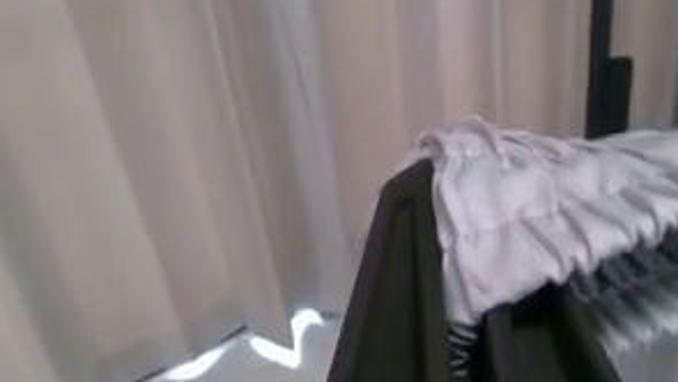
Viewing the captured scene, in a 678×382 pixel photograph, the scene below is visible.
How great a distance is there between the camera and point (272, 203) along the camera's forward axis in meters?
1.413

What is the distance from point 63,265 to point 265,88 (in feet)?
1.503

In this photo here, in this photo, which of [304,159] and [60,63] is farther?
[304,159]

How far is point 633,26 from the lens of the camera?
1.751m

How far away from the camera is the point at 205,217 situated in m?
1.406

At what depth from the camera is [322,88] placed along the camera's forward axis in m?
1.344

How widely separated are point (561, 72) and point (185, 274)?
0.933 metres

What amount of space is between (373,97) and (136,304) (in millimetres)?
594

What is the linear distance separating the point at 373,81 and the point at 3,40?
2.140 ft

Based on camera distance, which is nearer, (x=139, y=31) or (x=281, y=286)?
(x=139, y=31)

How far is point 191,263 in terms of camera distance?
1.417 meters

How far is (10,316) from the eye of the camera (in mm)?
1239

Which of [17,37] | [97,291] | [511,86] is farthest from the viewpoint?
[511,86]

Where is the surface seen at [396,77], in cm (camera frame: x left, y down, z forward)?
(-11.7, -22.3, 147.6)

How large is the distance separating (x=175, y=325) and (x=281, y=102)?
1.557ft

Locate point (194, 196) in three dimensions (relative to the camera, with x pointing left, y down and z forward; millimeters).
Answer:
(259, 11, 1376)

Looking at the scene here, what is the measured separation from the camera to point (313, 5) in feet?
4.196

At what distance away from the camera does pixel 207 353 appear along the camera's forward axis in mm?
1507

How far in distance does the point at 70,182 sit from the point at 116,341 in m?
0.333

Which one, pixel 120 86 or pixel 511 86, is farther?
pixel 511 86

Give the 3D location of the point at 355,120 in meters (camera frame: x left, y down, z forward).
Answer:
(-0.036, -0.136, 1.466)

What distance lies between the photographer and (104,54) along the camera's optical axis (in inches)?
46.68

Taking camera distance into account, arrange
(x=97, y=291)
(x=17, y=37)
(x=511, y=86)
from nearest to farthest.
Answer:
(x=17, y=37), (x=97, y=291), (x=511, y=86)
